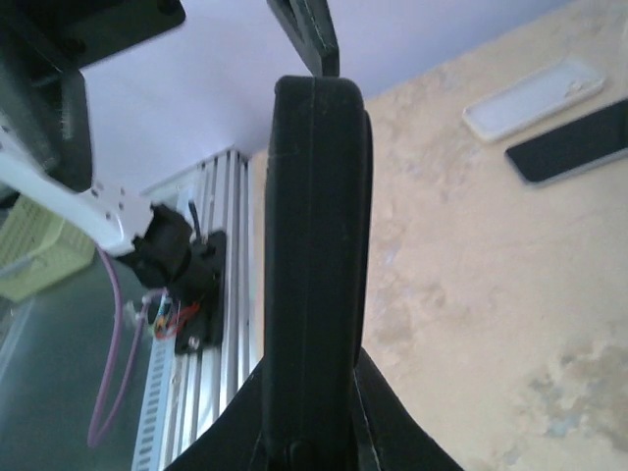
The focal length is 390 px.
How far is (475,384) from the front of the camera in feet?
1.10

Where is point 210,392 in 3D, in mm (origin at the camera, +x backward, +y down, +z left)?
(-455, 190, 123)

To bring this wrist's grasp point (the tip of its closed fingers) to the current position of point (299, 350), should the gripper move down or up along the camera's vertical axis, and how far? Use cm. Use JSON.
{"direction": "up", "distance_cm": 1.7}

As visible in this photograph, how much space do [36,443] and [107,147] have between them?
49.9cm

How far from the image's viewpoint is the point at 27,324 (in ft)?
2.36

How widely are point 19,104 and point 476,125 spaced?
50.9 centimetres

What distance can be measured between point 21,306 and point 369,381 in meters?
0.92

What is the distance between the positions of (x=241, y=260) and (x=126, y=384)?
22.9 centimetres

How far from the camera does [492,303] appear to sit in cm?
37.0

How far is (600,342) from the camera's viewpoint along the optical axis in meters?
0.31

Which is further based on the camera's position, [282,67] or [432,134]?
[282,67]

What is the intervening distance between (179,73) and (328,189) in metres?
0.68

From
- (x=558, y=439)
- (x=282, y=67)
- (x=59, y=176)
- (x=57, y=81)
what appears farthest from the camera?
(x=282, y=67)

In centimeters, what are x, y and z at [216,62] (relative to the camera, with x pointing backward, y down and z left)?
(-63.3, -28.3, 16.2)

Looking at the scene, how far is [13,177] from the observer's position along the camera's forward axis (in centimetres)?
35.9

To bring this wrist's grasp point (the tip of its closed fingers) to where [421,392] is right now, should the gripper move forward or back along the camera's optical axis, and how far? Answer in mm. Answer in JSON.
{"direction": "forward", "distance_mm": 256}

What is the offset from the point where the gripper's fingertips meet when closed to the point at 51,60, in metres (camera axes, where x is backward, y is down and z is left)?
(-0.041, -0.096, 0.095)

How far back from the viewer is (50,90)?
135 millimetres

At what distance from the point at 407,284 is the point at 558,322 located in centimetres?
14.4

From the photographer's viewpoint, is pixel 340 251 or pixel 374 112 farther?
pixel 374 112

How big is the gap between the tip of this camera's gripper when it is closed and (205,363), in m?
0.43

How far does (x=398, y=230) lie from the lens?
46.8 centimetres

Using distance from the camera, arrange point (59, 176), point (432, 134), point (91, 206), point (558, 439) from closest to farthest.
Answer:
point (59, 176), point (558, 439), point (91, 206), point (432, 134)

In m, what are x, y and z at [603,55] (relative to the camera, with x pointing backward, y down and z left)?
(-0.484, -0.227, -0.369)

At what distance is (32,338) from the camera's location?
68.3 centimetres

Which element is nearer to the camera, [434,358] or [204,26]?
[434,358]

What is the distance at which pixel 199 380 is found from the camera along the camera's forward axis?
1.559ft
